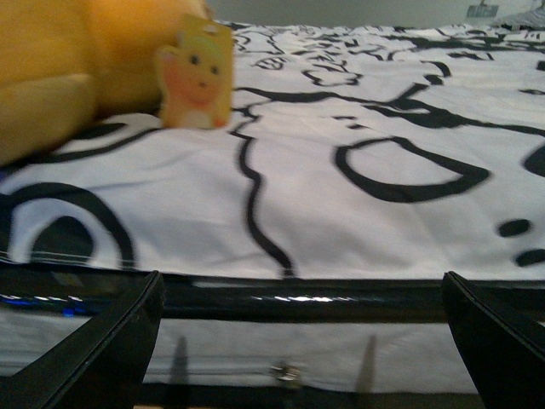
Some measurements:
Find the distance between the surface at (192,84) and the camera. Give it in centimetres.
23.9

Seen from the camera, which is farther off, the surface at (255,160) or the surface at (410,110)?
surface at (410,110)

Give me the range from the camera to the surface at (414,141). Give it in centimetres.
23.3

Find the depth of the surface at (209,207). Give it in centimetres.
18.4

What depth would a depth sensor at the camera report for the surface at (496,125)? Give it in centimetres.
26.0

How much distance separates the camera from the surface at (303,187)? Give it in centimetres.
19.1

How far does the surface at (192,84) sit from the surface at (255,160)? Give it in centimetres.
8.1

